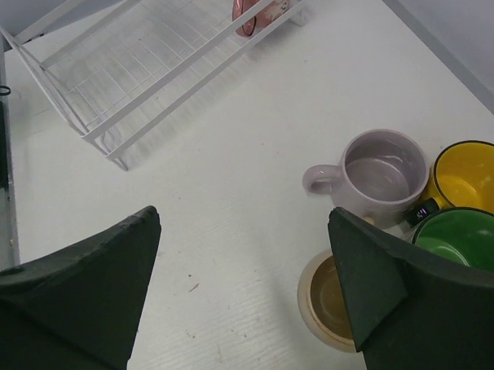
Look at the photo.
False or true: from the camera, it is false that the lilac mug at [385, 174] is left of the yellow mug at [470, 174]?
false
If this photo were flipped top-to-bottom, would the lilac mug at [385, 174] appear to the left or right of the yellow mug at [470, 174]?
left
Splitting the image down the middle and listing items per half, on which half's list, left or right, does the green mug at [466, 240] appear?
right
